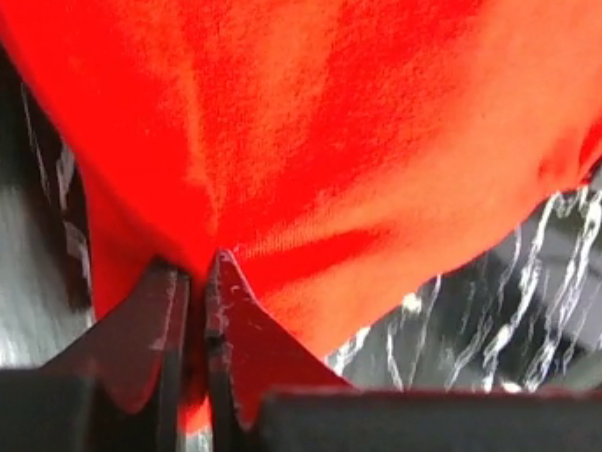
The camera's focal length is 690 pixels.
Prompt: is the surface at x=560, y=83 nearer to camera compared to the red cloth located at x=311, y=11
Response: no

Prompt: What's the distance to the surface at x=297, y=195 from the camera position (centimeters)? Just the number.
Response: 18

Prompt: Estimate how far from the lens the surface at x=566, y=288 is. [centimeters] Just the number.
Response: 41

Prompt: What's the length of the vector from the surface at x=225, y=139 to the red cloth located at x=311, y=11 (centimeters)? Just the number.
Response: 4

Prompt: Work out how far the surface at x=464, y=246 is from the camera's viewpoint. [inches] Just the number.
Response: 10

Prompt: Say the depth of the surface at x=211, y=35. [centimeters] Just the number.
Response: 14

